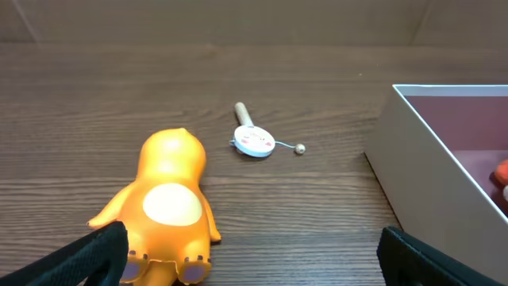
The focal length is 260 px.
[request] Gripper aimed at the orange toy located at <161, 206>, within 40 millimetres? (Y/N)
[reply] N
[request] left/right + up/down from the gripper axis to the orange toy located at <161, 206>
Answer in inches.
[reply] Left by 2.4 inches / down by 1.5 inches.
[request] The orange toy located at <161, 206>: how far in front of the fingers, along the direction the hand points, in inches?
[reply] 2.4 inches.
